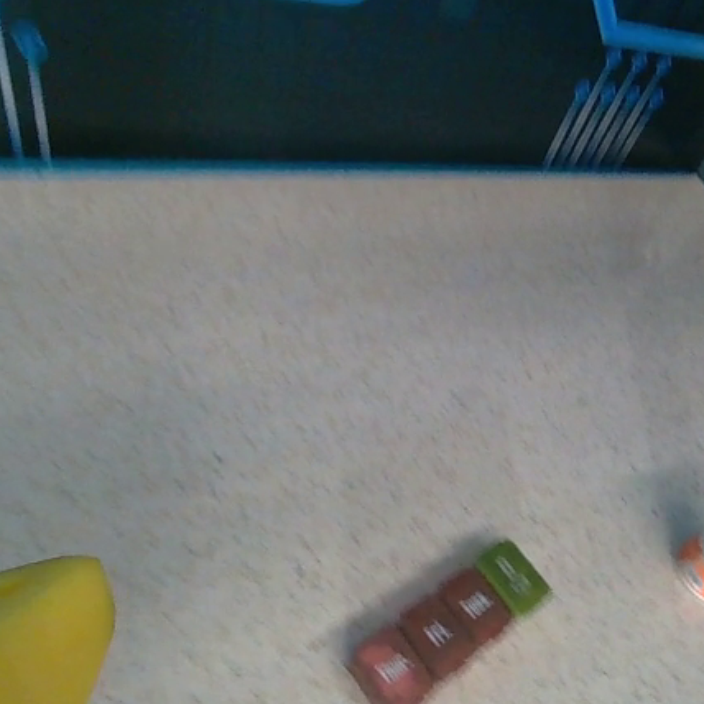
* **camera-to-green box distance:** 35.8 cm
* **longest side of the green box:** 3.9 cm
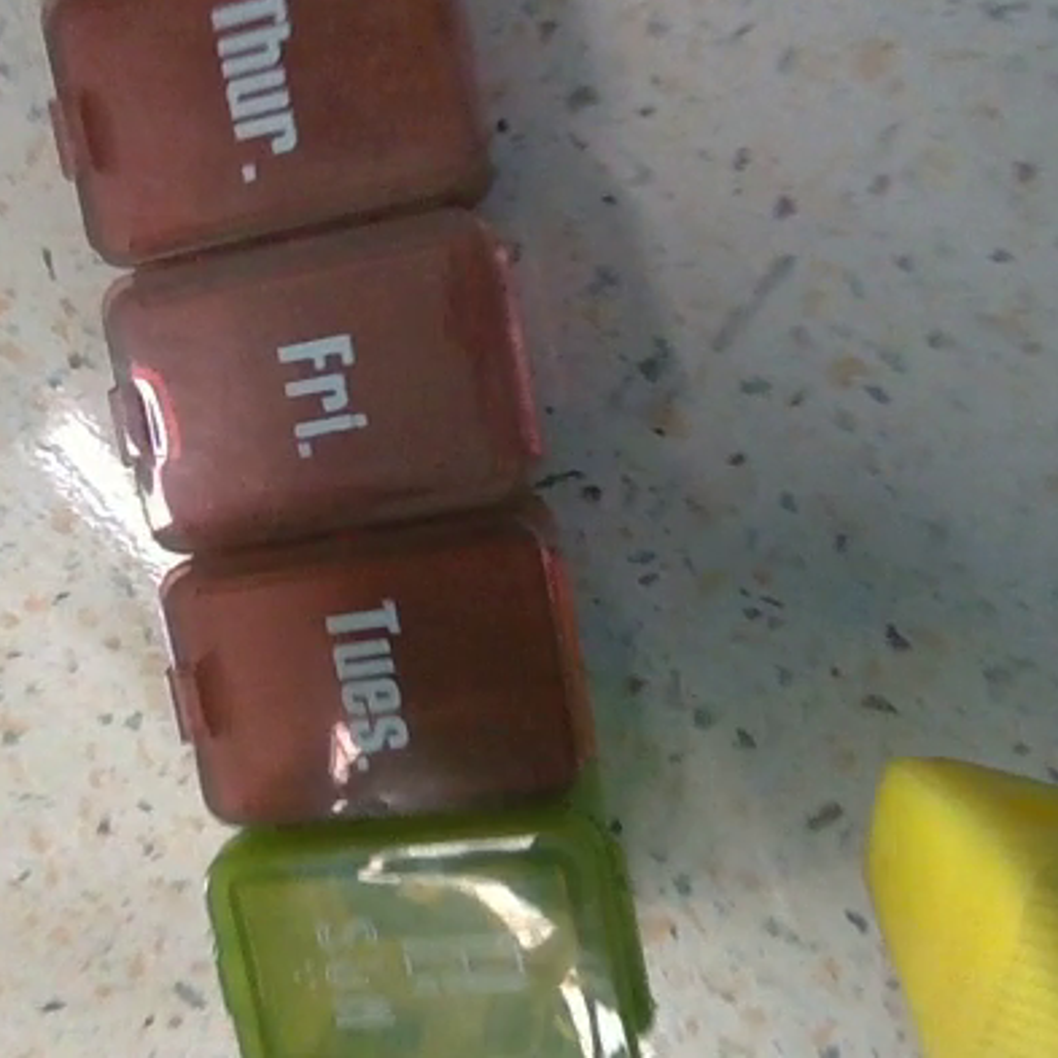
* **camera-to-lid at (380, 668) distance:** 10.2 cm
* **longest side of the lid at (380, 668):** 4.1 cm
